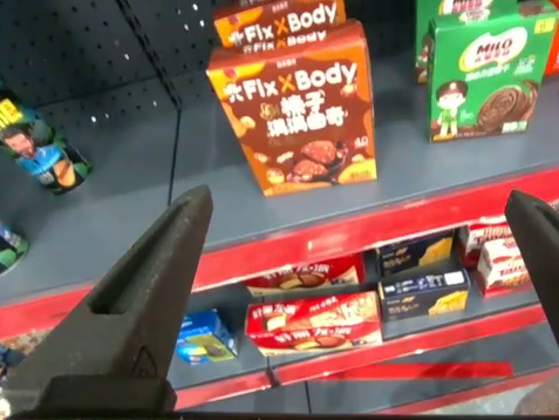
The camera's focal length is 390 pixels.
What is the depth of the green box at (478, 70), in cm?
39.7
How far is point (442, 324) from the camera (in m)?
0.757
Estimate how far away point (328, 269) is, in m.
0.770
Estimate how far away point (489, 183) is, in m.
0.420
